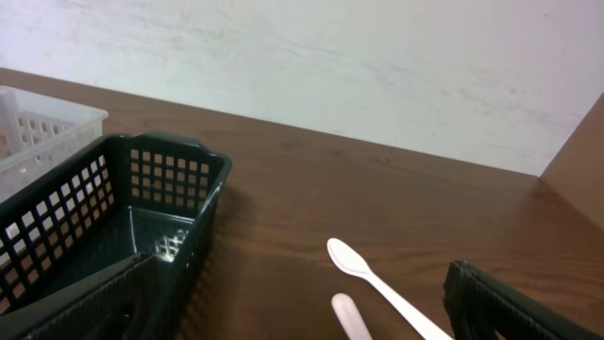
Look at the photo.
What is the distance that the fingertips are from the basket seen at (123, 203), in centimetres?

29.5 centimeters

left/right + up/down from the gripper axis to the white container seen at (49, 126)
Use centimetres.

26.9 centimeters to the left; 2.2 centimeters down

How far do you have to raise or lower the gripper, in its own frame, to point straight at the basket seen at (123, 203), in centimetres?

9.7 centimeters down

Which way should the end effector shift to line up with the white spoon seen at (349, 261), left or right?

right

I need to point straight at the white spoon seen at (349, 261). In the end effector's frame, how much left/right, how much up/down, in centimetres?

5.3 centimeters to the right; 15.6 centimeters down

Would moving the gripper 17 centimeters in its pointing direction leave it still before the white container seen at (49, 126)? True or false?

true

